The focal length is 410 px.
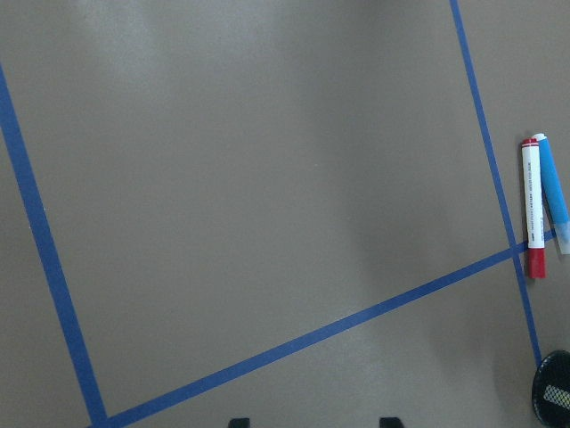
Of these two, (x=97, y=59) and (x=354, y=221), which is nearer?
(x=97, y=59)

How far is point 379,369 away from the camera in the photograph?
356mm

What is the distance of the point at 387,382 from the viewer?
1.177ft

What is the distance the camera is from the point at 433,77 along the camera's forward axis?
39.1 centimetres

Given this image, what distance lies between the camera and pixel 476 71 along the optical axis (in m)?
0.413

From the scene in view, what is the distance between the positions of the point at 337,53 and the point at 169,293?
23.8 centimetres

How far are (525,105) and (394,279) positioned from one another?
0.245m

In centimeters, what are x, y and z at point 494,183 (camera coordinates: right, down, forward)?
(21.1, -3.3, 41.7)

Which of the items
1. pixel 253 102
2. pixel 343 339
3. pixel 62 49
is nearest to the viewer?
pixel 62 49

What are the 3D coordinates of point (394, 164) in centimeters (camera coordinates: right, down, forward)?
(9.8, -4.6, 37.0)

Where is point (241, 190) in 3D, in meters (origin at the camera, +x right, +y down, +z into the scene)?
(-0.033, -0.019, 0.315)

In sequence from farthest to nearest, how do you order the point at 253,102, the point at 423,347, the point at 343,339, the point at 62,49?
the point at 423,347 > the point at 343,339 > the point at 253,102 > the point at 62,49

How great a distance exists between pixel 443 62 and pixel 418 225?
160 millimetres

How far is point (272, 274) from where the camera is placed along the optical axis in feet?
1.058

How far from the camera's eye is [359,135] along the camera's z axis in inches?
14.06

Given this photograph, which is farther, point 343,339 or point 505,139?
point 505,139

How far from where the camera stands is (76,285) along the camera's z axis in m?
0.270

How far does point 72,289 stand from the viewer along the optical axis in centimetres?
26.9

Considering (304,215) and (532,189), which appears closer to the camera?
(304,215)

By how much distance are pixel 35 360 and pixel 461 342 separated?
352mm

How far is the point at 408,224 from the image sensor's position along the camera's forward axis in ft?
1.225

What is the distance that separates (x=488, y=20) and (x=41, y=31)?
1.334 feet

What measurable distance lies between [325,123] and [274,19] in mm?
92
